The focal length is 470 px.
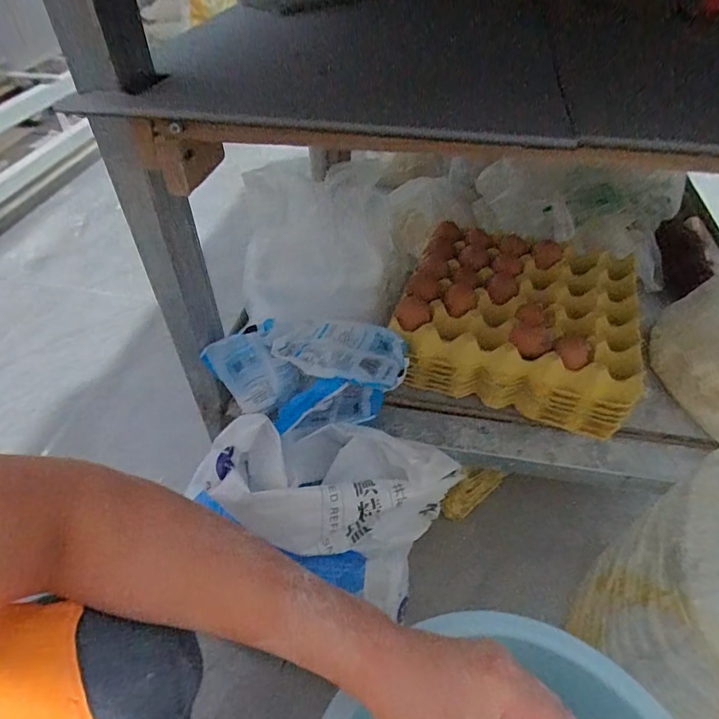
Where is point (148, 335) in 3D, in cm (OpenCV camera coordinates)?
(-49.3, -5.7, 108.9)

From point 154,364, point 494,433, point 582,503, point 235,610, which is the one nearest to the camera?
point 235,610

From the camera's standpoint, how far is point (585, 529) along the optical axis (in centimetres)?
75.6

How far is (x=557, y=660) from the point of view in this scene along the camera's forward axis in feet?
1.324

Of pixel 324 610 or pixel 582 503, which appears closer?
pixel 324 610

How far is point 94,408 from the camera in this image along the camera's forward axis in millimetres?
1033

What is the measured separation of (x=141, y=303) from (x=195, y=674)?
0.991 metres

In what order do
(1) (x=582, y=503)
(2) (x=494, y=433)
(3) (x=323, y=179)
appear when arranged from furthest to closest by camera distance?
(1) (x=582, y=503) > (2) (x=494, y=433) > (3) (x=323, y=179)

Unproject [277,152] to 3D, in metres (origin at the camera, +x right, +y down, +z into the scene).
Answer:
(-0.083, -0.209, 0.472)

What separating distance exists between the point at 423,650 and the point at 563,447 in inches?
14.80

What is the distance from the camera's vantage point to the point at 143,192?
0.386 m

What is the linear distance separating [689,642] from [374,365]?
37.3 cm

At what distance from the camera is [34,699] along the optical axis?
268 mm

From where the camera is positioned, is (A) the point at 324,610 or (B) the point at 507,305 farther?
(B) the point at 507,305

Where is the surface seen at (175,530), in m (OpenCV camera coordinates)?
(-0.122, 0.113, 0.309)

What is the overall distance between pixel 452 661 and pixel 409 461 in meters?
0.236

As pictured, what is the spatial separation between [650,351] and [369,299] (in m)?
0.428

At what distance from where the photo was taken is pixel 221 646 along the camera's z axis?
641 millimetres

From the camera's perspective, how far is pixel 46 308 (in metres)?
1.192

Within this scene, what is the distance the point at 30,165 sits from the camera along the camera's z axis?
73.82 inches

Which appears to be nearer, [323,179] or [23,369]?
[323,179]

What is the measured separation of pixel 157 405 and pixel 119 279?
1.371 feet

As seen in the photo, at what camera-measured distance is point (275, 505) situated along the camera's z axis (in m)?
0.476
